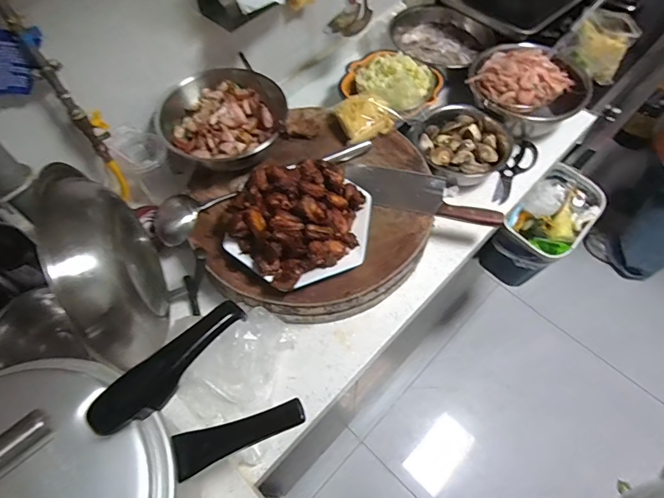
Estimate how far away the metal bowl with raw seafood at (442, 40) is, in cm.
109.6
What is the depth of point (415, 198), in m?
0.797
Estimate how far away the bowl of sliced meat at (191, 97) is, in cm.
82.5
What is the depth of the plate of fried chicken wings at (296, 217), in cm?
72.0
